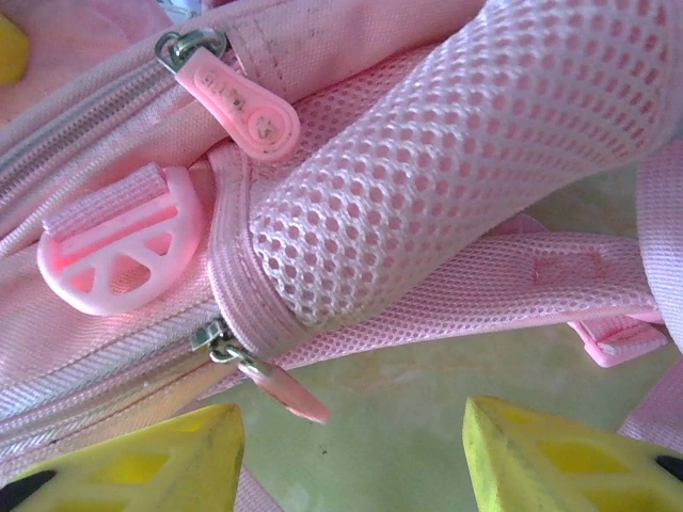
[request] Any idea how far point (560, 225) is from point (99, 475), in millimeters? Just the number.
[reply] 219
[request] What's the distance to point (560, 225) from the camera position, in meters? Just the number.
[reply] 0.215
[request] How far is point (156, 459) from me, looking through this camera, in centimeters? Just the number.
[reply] 7.1
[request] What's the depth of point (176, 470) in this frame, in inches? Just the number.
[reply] 2.5
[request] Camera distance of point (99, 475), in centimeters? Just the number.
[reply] 6.6
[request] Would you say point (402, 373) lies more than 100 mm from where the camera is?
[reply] yes
